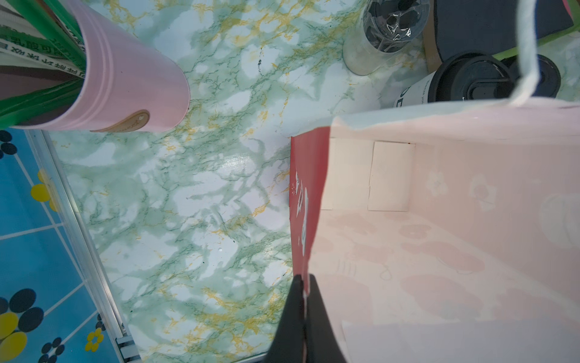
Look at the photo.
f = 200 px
point (304, 288) z distance from camera: 8.2 centimetres
3D distance between point (169, 179) and point (304, 288): 31.6 centimetres
depth of point (84, 226): 31.6 centimetres
